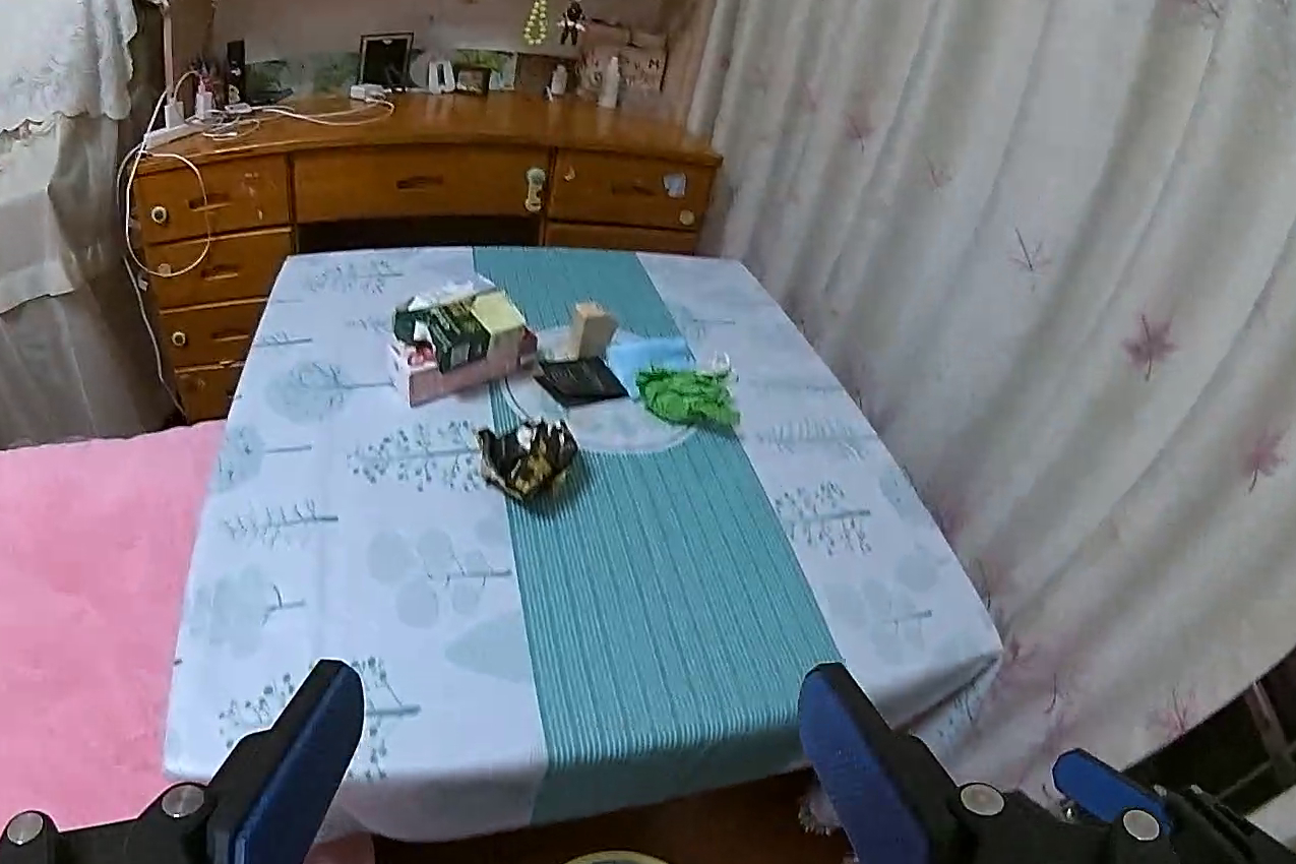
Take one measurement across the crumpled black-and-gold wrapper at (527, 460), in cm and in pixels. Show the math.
True size ≈ 9.2 cm
Edge pixels: (482, 469), (578, 452)
Apparent size = √((578 − 482)² + (469 − 452)²) = 97 px
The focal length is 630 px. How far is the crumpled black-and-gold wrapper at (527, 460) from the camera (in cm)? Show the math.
Depth = focal length × true size ÷ apparent size = 630 × 9.2 ÷ 97 = 59.8 cm
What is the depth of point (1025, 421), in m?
0.647
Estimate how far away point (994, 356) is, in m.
0.685
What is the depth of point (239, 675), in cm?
42.9
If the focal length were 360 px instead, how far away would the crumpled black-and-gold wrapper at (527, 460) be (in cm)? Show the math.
Depth = focal length × true size ÷ apparent size = 360 × 9.2 ÷ 97 = 34.1 cm
